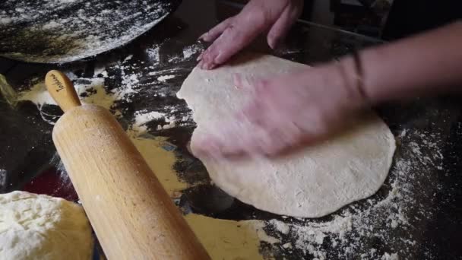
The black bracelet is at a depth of 626 millimeters.
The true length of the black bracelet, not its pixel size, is 60 millimeters.
